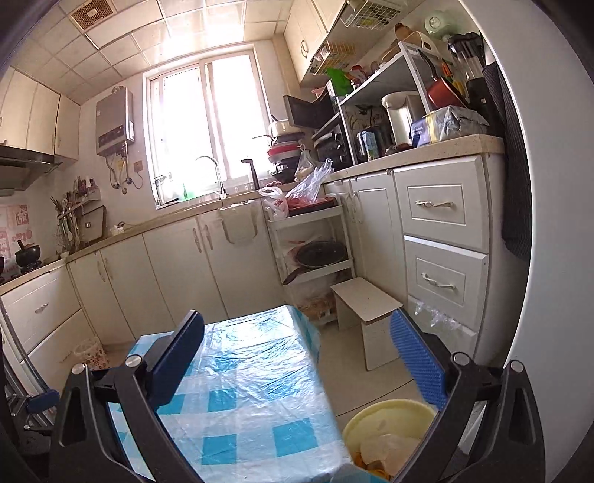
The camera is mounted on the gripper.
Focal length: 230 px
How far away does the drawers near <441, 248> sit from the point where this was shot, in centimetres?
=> The drawers near <441, 248> sits about 51.8 cm away.
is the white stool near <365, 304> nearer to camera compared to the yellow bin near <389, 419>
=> no
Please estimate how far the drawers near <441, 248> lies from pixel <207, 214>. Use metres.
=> Best guess: 1.085 m.
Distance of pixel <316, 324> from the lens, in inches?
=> Maybe 44.2 in.
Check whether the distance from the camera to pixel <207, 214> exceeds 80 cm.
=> yes
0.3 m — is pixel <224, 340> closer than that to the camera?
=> no
